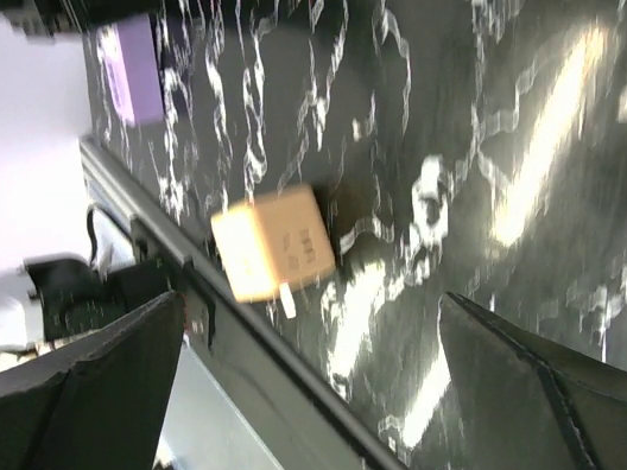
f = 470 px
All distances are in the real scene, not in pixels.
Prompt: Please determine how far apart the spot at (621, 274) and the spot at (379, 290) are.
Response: 13.8 cm

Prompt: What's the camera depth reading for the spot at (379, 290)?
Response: 29.1 cm

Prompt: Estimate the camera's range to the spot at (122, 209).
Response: 63.7 cm

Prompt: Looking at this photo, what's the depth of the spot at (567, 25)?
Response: 17.3 cm

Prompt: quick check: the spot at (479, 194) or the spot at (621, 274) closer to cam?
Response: the spot at (621, 274)

